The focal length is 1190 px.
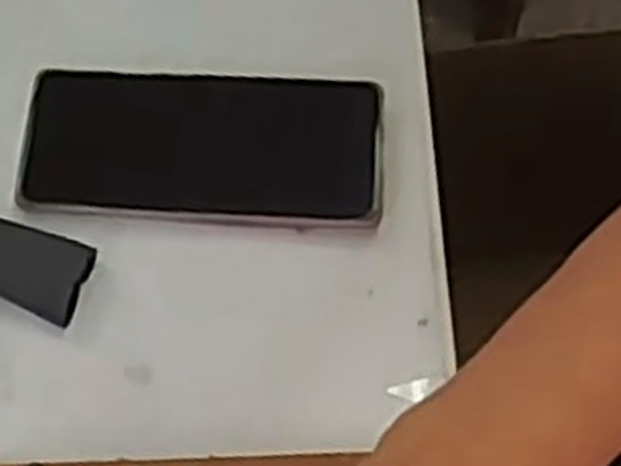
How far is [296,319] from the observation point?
0.511 m

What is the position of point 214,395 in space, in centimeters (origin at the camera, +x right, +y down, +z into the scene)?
(-4.0, 6.7, 48.7)

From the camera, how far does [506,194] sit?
121.9cm

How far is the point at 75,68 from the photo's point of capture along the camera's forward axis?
559 mm

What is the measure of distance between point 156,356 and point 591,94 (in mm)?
666

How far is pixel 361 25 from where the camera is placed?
0.586m

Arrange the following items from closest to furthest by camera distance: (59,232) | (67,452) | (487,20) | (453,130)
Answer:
(67,452)
(59,232)
(453,130)
(487,20)

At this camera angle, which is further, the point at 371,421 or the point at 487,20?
the point at 487,20

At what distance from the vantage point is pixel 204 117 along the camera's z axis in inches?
21.84

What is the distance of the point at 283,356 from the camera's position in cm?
50.0

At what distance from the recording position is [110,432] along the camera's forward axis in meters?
0.474

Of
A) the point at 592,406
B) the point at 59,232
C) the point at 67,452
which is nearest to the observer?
the point at 592,406

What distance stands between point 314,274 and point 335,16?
13.8cm

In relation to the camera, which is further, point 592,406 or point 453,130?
point 453,130

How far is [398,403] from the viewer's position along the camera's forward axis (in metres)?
0.491

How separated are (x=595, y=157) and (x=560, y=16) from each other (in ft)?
1.628

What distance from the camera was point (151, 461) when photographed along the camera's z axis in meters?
0.464

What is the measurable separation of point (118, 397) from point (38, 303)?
0.055 m

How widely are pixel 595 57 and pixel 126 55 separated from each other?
566 millimetres

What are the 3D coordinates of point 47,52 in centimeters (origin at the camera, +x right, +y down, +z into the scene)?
(-12.5, -8.6, 56.3)

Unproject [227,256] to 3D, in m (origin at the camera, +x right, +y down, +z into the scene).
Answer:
(-0.037, 0.010, 0.527)

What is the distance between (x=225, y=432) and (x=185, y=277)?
0.080 m

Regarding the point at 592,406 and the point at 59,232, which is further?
the point at 59,232
